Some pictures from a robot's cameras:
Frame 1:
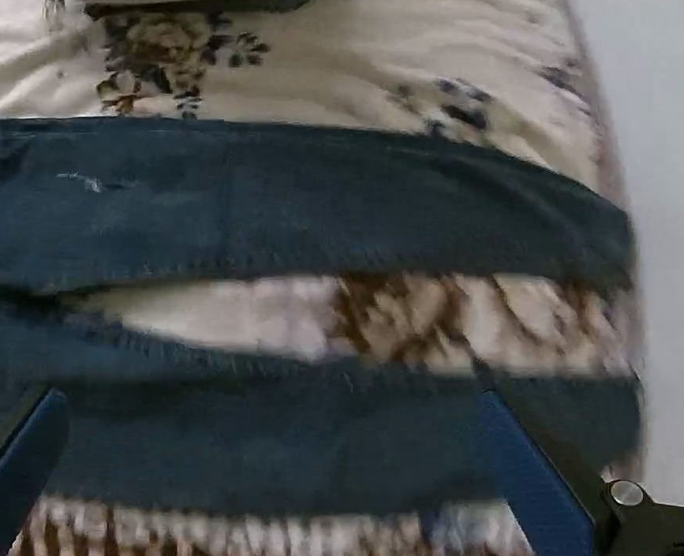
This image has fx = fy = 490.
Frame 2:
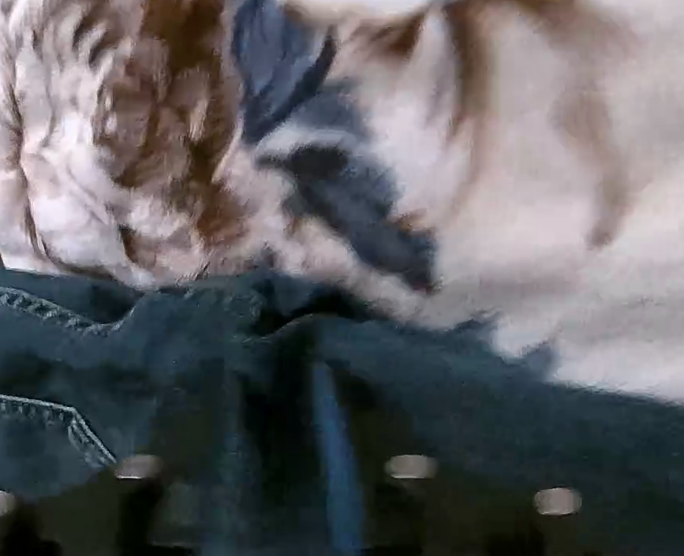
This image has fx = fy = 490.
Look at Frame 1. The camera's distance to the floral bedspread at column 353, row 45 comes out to 444mm.
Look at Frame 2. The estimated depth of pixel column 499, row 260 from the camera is 120mm.
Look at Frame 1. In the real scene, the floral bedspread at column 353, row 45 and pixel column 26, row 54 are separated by 342mm, point to point.
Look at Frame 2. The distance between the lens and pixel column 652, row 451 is 107mm.
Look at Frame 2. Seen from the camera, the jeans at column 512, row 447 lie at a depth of 112mm.
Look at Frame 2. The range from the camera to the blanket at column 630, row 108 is 96mm.
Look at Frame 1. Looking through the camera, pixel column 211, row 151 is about 398mm away.
